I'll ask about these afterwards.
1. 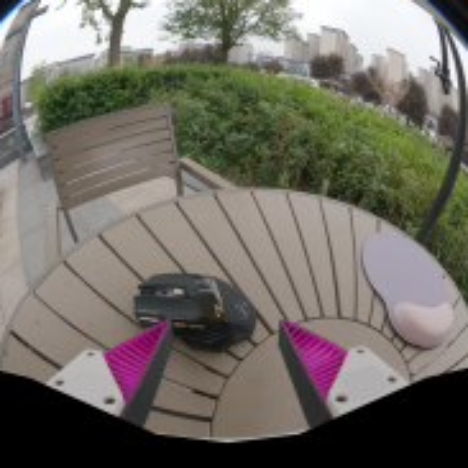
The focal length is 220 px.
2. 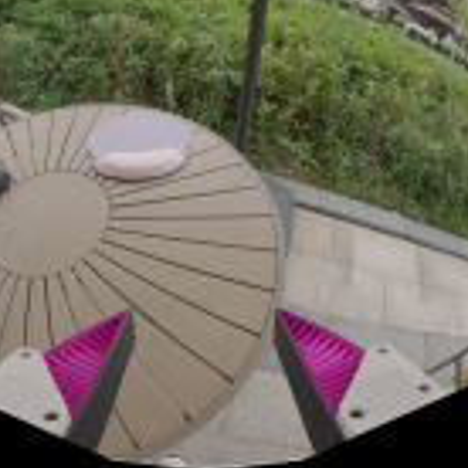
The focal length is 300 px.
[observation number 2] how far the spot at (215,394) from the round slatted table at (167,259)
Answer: A string stretched from the spot at (215,394) to the round slatted table at (167,259) would measure 0.209 meters.
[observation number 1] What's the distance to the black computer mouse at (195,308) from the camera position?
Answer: The estimated depth of the black computer mouse at (195,308) from the camera is 0.192 meters.
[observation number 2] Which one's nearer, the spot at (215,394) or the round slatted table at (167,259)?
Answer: Between the round slatted table at (167,259) and the spot at (215,394), the nearer to the camera turns out to be the spot at (215,394).
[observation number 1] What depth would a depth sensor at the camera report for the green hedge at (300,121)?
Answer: The range from the camera to the green hedge at (300,121) is 1.557 meters.
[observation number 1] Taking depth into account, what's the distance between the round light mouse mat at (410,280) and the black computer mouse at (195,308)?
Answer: The black computer mouse at (195,308) lies at a distance from the round light mouse mat at (410,280) of about 0.352 meters.
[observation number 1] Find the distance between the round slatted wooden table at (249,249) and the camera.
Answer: Judging by eye, the round slatted wooden table at (249,249) is 0.313 meters from the camera.
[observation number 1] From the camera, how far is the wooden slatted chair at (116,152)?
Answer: The z-distance from the camera to the wooden slatted chair at (116,152) is 0.668 meters.
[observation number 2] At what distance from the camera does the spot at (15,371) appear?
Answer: The camera sees the spot at (15,371) at a depth of 0.077 meters.
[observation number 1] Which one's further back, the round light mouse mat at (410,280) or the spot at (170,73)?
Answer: Between the round light mouse mat at (410,280) and the spot at (170,73), the more distant from the lens is the spot at (170,73).
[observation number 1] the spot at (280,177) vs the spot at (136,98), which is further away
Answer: Of the pair the spot at (280,177) and the spot at (136,98), the one farther out is the spot at (136,98).
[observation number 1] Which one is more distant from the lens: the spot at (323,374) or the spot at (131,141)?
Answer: Checking the spot at (323,374) against the spot at (131,141), the farther from the camera turns out to be the spot at (131,141).
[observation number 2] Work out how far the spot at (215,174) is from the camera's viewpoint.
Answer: The scene depth at the spot at (215,174) is 0.571 meters.
